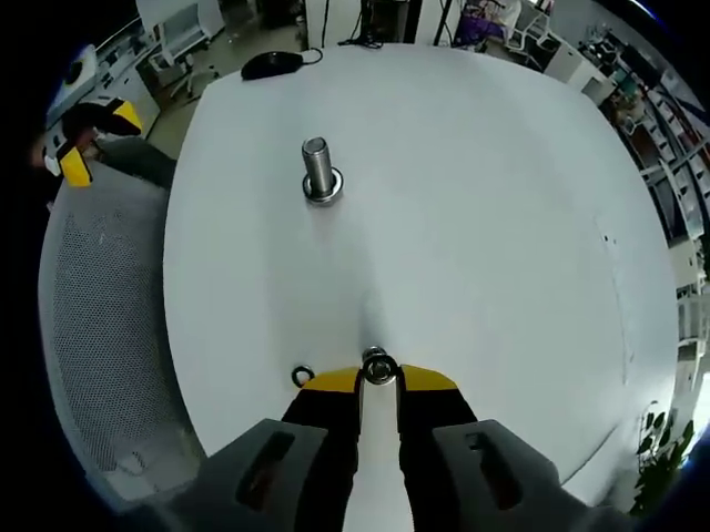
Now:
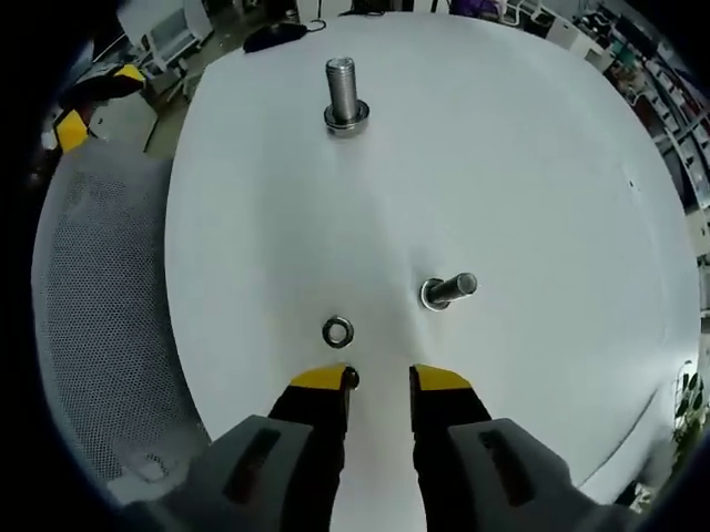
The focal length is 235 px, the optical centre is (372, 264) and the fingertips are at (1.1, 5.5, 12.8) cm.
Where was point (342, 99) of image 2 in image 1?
[318, 177]
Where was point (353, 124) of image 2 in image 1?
[328, 197]
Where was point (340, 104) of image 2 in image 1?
[316, 180]
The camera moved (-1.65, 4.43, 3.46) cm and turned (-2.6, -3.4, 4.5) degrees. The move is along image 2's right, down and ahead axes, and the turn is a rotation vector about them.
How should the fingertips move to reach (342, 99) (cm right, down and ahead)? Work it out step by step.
Same point in image 1: (318, 177)
Lens distortion: too large to triangulate
Estimated depth ≈ 13.7 cm
Right of the camera ≈ -2.2 cm
Down from the camera ≈ -11.9 cm
From the fingertips = (right, down, depth) − fingertips = (-2.2, -11.9, 13.7) − (1.1, 5.5, 12.8) = (-3.3, -17.4, 0.9) cm
Would closing now pinch that exact spot? no
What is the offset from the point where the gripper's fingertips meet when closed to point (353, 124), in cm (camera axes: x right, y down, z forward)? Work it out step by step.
Same point in image 1: (328, 197)
Lens distortion: too large to triangulate
Estimated depth ≈ 15.8 cm
Right of the camera ≈ -1.5 cm
Down from the camera ≈ -10.9 cm
From the fingertips = (right, down, depth) − fingertips = (-1.5, -10.9, 15.8) − (1.1, 5.5, 12.8) = (-2.6, -16.4, 3.0) cm
Would closing now pinch that exact spot? no
